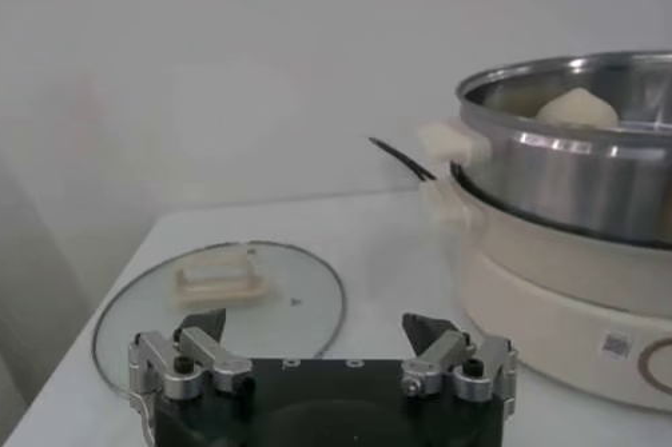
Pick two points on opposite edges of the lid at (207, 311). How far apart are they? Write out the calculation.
Real size ≈ 28.5 cm
Edges: (93, 333), (343, 286)
Apparent size = √((343 − 93)² + (333 − 286)²) = 254 px
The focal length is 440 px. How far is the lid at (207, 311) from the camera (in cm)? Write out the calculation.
Distance = focal length × real size / apparent size = 440 × 28.5 / 254 = 49.4 cm
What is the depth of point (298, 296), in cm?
49.5
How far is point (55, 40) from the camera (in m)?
0.633
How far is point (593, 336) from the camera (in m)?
0.317
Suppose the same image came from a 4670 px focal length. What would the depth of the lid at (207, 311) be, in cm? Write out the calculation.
Distance = focal length × real size / apparent size = 4670 × 28.5 / 254 = 524.0 cm
